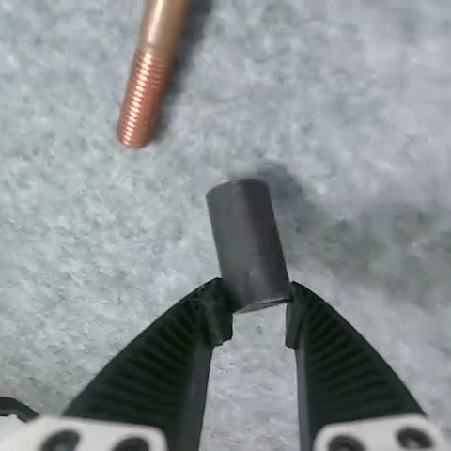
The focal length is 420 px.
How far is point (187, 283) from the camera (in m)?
0.150
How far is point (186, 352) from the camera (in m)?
0.097
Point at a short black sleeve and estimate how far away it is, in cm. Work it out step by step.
Pixel: (246, 244)
Opposite edges: (233, 181), (261, 307)
Size in pixels = √((261 − 233)² + (307 − 181)²) = 129 px
Real size ≈ 3.5 cm
Distance from the camera = focal length × real size ÷ size in pixels = 420 × 3.5 ÷ 129 = 11.4 cm
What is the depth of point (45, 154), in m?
0.130
